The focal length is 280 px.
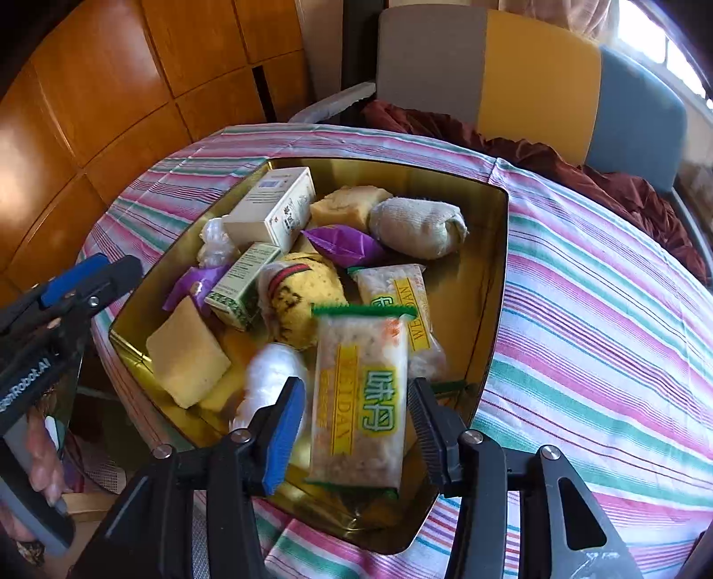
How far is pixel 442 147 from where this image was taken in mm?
357

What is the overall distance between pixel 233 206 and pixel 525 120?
2.796ft

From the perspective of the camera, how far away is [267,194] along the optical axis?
233mm

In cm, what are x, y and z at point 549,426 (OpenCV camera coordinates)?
(13.4, 7.9, 14.2)

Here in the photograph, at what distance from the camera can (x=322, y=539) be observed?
0.405 ft

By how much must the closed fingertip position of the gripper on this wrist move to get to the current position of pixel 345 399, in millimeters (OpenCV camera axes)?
(-6, 9, 8)

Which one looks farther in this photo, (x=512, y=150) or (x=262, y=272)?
(x=512, y=150)

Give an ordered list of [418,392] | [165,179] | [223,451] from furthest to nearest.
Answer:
1. [165,179]
2. [418,392]
3. [223,451]

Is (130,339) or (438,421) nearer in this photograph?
(438,421)

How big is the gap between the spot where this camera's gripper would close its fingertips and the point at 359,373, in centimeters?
1.2

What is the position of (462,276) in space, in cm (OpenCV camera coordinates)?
(8.9, -2.9, 21.5)

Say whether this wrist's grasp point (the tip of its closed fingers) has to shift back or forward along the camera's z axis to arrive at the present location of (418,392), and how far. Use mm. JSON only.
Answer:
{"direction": "back", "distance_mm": 25}

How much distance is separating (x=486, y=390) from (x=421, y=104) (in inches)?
36.92

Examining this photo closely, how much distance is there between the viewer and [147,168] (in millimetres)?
599

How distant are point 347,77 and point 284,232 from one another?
39.76 inches

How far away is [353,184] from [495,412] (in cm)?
25.5

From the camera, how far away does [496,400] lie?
0.159m

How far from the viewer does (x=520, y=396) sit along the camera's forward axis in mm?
157

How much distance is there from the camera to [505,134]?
63.5 cm

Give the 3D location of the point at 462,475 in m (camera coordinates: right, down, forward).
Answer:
(0.032, 0.048, 0.066)

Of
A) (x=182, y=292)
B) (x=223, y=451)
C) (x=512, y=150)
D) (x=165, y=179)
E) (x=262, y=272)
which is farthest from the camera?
(x=165, y=179)

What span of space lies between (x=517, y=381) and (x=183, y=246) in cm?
31.2

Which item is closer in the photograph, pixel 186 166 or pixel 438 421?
pixel 438 421

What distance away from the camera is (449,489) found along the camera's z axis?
0.065 meters

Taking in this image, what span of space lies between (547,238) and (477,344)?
16.9cm

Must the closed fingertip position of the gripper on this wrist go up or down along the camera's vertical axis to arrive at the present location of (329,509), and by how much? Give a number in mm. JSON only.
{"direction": "down", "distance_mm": 82}

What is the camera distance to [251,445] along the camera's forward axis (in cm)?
7.3
